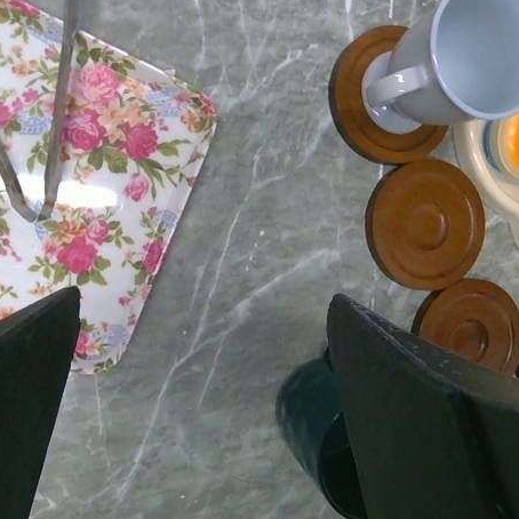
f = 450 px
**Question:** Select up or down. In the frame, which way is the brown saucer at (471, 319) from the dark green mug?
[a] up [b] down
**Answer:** a

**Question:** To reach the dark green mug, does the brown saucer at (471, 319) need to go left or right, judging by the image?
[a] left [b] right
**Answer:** a

